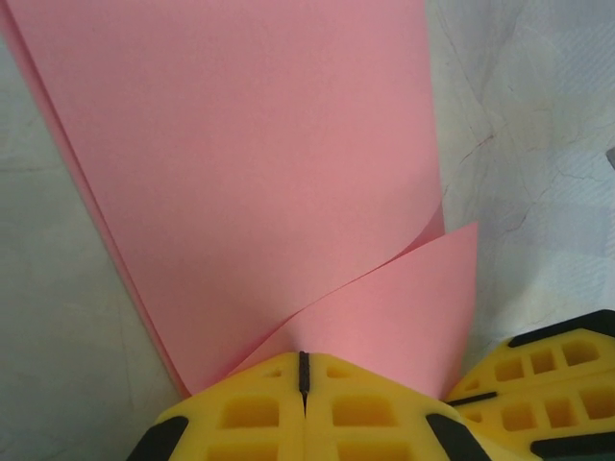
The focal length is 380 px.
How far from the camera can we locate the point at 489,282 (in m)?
0.162

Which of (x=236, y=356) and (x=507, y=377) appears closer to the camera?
(x=236, y=356)

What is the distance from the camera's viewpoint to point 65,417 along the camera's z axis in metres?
0.063

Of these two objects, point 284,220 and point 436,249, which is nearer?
point 284,220

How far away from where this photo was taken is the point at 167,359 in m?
0.073

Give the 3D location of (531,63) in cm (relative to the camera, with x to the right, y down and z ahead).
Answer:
(9.8, -7.1, 15.8)

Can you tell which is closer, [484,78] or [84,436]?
[84,436]

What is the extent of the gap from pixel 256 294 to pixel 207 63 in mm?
48

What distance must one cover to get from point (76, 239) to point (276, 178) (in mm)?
41

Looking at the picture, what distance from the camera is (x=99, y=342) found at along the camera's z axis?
0.212 ft

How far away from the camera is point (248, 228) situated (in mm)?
81

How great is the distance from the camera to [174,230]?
0.231 ft

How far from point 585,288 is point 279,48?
11.46 inches

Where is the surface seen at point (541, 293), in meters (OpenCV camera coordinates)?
(0.133, 0.034, 0.208)

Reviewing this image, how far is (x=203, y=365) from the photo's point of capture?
0.078 m

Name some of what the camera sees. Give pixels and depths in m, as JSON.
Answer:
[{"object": "paper", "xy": [260, 155], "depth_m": 0.080}]

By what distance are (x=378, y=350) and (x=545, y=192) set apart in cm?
13.6

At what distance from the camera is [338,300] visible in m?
0.101
